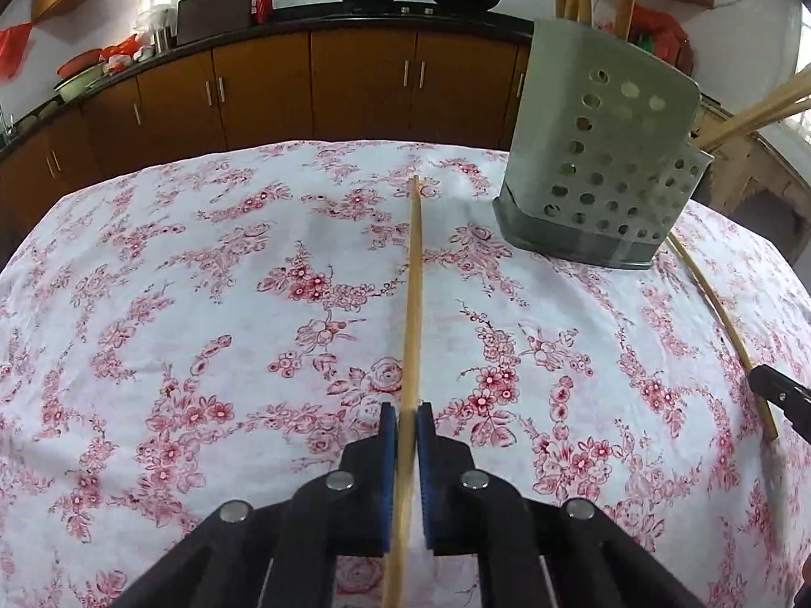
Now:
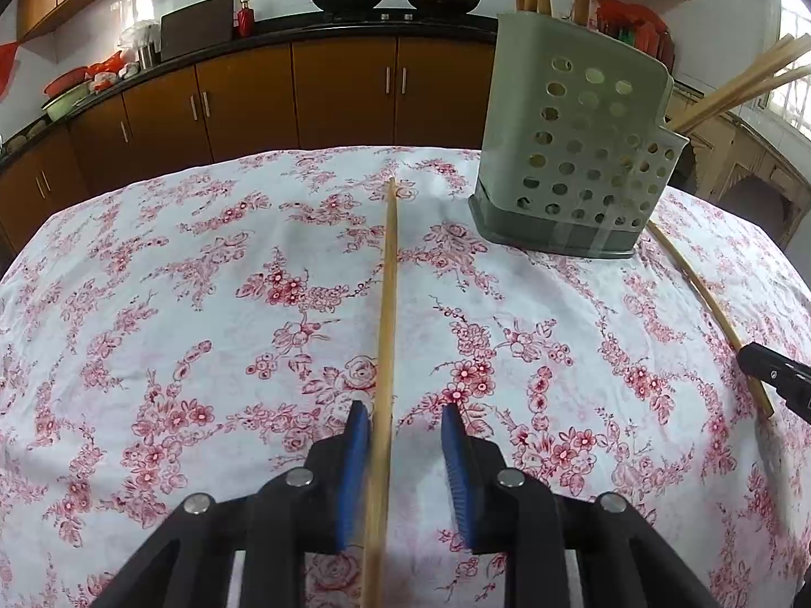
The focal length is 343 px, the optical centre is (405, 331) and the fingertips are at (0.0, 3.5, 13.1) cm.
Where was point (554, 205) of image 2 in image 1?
[580, 214]
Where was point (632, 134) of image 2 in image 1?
[660, 149]
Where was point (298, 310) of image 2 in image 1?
[322, 307]
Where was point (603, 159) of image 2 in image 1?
[631, 172]
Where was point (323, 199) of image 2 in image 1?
[347, 193]
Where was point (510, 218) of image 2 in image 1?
[537, 225]
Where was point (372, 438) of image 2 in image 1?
[399, 443]
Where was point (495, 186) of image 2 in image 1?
[523, 191]
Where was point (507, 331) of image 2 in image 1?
[531, 339]
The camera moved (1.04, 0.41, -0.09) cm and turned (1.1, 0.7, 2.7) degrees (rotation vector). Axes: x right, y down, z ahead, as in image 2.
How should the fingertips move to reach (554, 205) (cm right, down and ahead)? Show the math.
Match in image 1: (580, 214)
Lens distortion: too large to triangulate
Depth by eye ≈ 18.7 cm
Right of the camera ≈ 9.2 cm
Down from the camera ≈ -7.8 cm
Offset = (right, down, depth) - fingertips = (9.2, -7.8, 18.7) - (0.0, 3.5, 13.1) = (9.2, -11.3, 5.6) cm
If I closed now, would that point be between the fingertips? no
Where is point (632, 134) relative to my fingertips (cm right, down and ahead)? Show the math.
Match in image 1: (660, 149)
Lens distortion: too large to triangulate
Depth by eye ≈ 13.7 cm
Right of the camera ≈ 12.8 cm
Down from the camera ≈ -11.1 cm
Offset = (right, down, depth) - fingertips = (12.8, -11.1, 13.7) - (0.0, 3.5, 13.1) = (12.8, -14.6, 0.6) cm
If I closed now, would that point be between the fingertips? no
